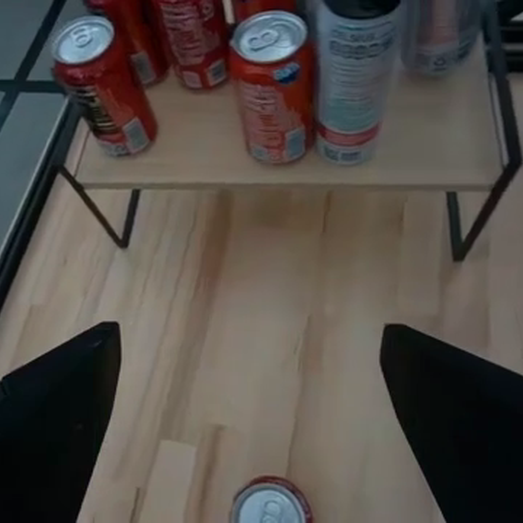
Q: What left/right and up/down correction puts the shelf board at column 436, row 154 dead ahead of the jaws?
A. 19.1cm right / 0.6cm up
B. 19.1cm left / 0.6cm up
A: A.
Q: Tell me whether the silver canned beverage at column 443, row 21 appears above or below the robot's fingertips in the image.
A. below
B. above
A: B.
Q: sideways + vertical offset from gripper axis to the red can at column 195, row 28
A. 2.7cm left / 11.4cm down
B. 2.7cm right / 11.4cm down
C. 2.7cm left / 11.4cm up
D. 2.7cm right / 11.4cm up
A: C.
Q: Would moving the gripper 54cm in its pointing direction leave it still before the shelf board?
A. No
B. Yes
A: A.
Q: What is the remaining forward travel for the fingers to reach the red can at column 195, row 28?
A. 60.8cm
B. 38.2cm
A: B.
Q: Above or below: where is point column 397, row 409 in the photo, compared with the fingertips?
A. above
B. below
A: B.
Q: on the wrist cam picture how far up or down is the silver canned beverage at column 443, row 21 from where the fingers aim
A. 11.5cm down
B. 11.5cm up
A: B.
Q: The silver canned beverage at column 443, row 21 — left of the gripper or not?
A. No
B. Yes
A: A.
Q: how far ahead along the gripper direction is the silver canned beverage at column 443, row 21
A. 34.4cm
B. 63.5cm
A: A.
